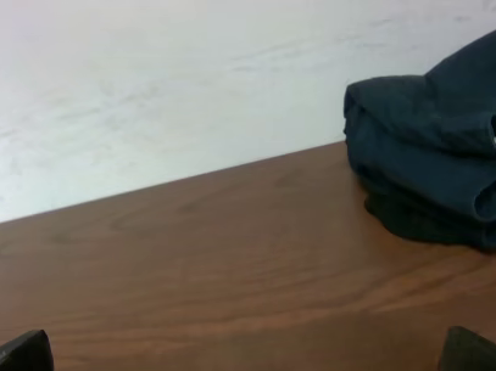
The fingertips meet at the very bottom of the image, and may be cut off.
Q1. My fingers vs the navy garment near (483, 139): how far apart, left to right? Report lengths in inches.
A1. right by 7.0 in

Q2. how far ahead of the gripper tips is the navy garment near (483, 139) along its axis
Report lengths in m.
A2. about 0.218 m

